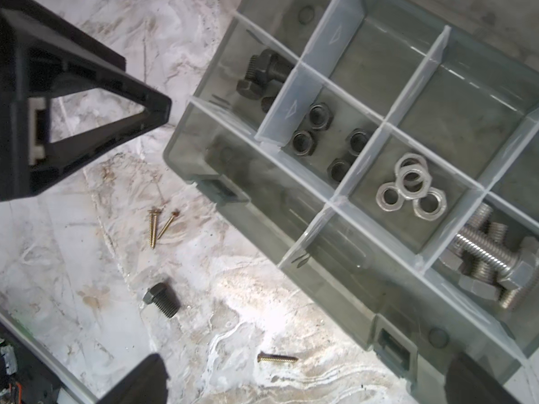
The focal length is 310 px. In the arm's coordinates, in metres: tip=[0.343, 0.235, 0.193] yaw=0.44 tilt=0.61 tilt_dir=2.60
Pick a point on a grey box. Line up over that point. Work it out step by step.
Grey box: at (466, 81)
Where the gripper would land: (378, 265)
Offset right in the picture ≈ 0.068 m
Offset up in the picture ≈ 0.135 m
Picture right, in the arm's axes = (cos(yaw), sin(yaw)) = (cos(0.44), sin(0.44)) = (0.905, 0.426)
Picture up, in the arm's axes = (-sin(yaw), cos(yaw)) = (-0.426, 0.905)
Move = offset right × picture right + offset up × picture up = 0.068 × (0.905, 0.426) + 0.135 × (-0.426, 0.905) = (0.004, 0.151) m
New position = tip + move = (0.343, 0.235) + (0.004, 0.151) = (0.347, 0.386) m
Distance to move = √(0.004² + 0.151²) = 0.151 m
Lined up before moving (within 0.02 m)? 0.151 ≥ 0.02, so no
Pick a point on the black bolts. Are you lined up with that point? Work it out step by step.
Black bolts: at (259, 77)
Where the gripper would land: (378, 265)
Offset right in the picture ≈ -0.096 m
Offset up in the picture ≈ 0.153 m
Picture right, in the arm's axes = (cos(yaw), sin(yaw)) = (cos(0.44), sin(0.44)) = (0.905, 0.426)
Picture up, in the arm's axes = (-sin(yaw), cos(yaw)) = (-0.426, 0.905)
Move = offset right × picture right + offset up × picture up = -0.096 × (0.905, 0.426) + 0.153 × (-0.426, 0.905) = (-0.152, 0.098) m
New position = tip + move = (0.343, 0.235) + (-0.152, 0.098) = (0.191, 0.333) m
Distance to move = √((-0.152)² + 0.098²) = 0.181 m
Lined up (within 0.02 m)? 0.181 ≥ 0.02, so no
